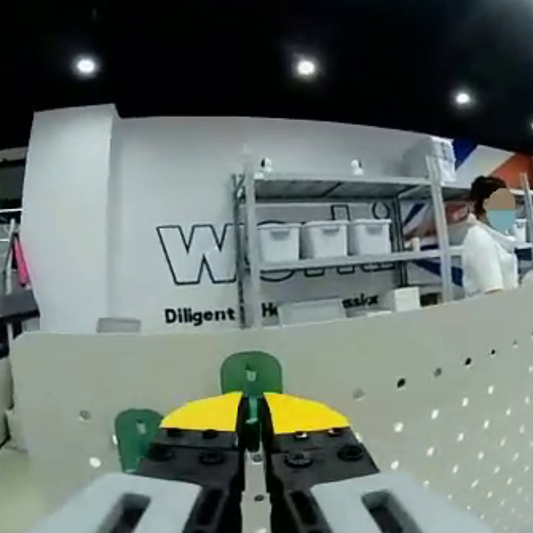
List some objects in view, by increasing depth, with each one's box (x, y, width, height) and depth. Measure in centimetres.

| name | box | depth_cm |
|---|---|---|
| white storage bin | [259, 223, 41, 42] | 212.9 |
| white storage bin | [278, 298, 70, 28] | 216.1 |
| white storage bin | [302, 220, 46, 39] | 216.6 |
| white storage bin | [348, 219, 43, 38] | 219.2 |
| white storage bin | [380, 287, 41, 26] | 227.8 |
| white storage bin | [402, 136, 54, 48] | 253.9 |

